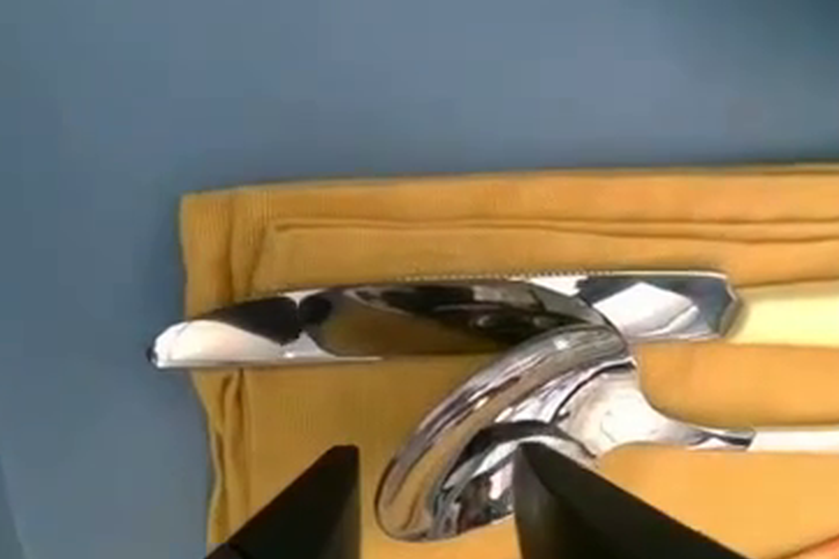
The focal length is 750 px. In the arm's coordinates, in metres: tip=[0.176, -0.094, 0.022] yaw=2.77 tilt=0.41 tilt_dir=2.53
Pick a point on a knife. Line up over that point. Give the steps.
Knife: pixel (541, 314)
Where the gripper would land: (413, 449)
Gap right in the picture ≈ 0.021 m
Gap up in the picture ≈ 0.019 m
Picture right, in the arm's axes = (cos(yaw), sin(yaw)) = (cos(2.77), sin(2.77)) = (-0.932, 0.363)
Picture up, in the arm's axes = (-sin(yaw), cos(yaw)) = (-0.363, -0.932)
Move = gap right × picture right + gap up × picture up = 0.021 × (-0.932, 0.363) + 0.019 × (-0.363, -0.932) = (-0.026, -0.010) m
Goal = tip + move = (0.176, -0.094) + (-0.026, -0.010) = (0.150, -0.104) m
Length of the move = √((-0.026)² + (-0.010)²) = 0.028 m
Lined up before moving (within 0.02 m)? 0.028 ≥ 0.02, so no
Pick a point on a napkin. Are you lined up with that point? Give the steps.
Napkin: pixel (311, 240)
Where the gripper would land: (413, 449)
Gap right in the picture ≈ -0.014 m
Gap up in the picture ≈ 0.034 m
Picture right, in the arm's axes = (cos(yaw), sin(yaw)) = (cos(2.77), sin(2.77)) = (-0.932, 0.363)
Picture up, in the arm's axes = (-sin(yaw), cos(yaw)) = (-0.363, -0.932)
Move = gap right × picture right + gap up × picture up = -0.014 × (-0.932, 0.363) + 0.034 × (-0.363, -0.932) = (0.001, -0.037) m
Goal = tip + move = (0.176, -0.094) + (0.001, -0.037) = (0.177, -0.131) m
Length of the move = √(0.001² + (-0.037)²) = 0.037 m
Lined up (within 0.02 m)? 0.037 ≥ 0.02, so no
